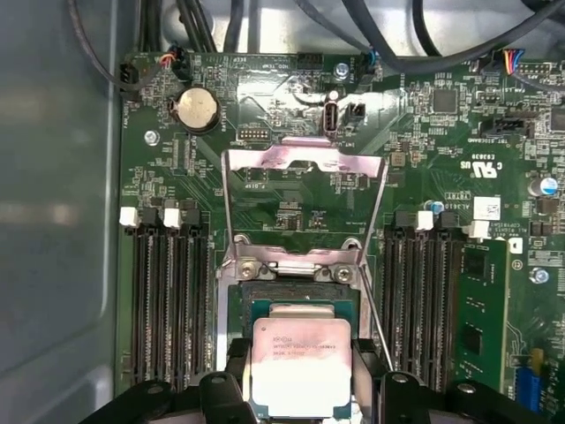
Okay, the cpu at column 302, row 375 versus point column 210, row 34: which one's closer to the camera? cpu at column 302, row 375
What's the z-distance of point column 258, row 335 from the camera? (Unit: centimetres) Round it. 15
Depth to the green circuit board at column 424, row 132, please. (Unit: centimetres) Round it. 17
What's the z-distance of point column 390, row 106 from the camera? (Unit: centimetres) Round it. 17
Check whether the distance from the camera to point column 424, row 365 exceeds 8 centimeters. yep
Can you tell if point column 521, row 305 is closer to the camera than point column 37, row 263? nope
